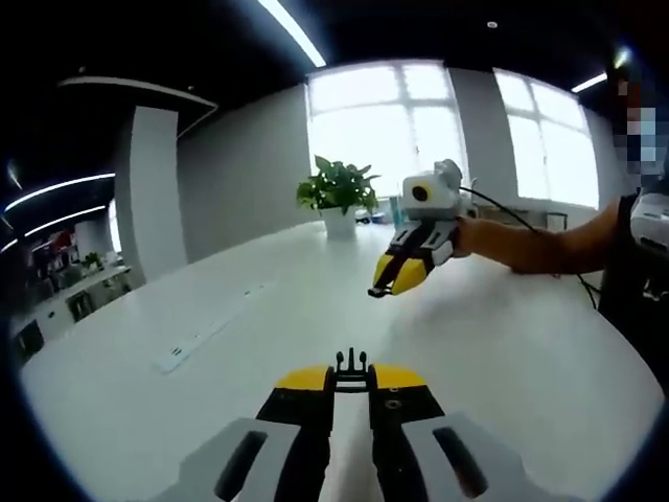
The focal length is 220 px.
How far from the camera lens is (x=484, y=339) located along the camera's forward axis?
0.665 ft

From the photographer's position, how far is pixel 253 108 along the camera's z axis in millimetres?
2137

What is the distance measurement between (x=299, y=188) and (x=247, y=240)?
2002 millimetres

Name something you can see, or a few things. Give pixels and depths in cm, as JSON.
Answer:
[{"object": "white table", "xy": [523, 356], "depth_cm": 15.8}, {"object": "potted plant", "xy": [338, 194], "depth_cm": 83.8}]

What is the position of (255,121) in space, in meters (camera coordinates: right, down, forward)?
(-1.122, -1.791, 2.192)

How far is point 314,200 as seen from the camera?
37.80 inches

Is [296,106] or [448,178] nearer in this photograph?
[448,178]

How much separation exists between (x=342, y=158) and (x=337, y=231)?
166.5cm

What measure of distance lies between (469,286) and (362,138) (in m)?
2.295

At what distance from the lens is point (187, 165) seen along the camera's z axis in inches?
99.53

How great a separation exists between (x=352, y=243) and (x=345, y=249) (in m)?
0.086

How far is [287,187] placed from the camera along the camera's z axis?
7.776ft

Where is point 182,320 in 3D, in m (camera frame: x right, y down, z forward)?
(-0.289, 0.099, 0.308)

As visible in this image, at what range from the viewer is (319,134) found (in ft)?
7.305

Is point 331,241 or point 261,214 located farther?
point 261,214

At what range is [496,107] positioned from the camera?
1569mm

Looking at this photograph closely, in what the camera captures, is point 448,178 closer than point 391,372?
No

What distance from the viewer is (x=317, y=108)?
2127 mm
